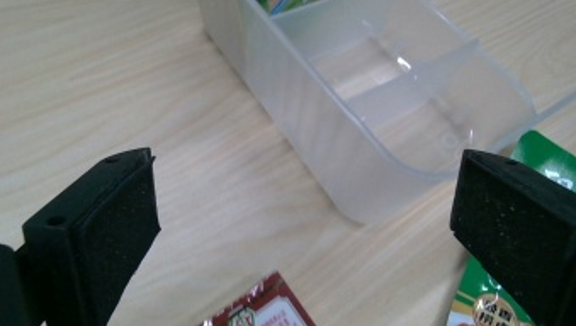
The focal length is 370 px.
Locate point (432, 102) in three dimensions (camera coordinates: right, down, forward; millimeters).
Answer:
(113, -47, 292)

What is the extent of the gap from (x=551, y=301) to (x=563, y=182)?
0.765 ft

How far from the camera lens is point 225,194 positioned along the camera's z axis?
234mm

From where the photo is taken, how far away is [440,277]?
0.742 feet

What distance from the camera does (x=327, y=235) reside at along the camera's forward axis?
229 millimetres

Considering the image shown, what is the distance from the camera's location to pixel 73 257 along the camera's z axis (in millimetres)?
64

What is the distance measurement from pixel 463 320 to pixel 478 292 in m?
0.020

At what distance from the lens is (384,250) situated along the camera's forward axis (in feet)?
0.753

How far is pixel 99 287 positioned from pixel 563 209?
3.55 inches

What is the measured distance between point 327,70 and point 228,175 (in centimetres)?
12.0

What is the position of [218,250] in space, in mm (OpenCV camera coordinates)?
(-41, 52, 216)

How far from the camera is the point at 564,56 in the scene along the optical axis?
0.342 metres

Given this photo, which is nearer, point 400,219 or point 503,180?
point 503,180

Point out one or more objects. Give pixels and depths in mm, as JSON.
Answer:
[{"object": "bin", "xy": [376, 109], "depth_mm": 253}]

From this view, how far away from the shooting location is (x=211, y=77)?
278 millimetres

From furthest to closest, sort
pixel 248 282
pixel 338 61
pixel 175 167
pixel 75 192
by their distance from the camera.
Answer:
pixel 338 61 > pixel 175 167 > pixel 248 282 > pixel 75 192

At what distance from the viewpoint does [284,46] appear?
17.9 cm

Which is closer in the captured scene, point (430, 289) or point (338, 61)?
point (430, 289)
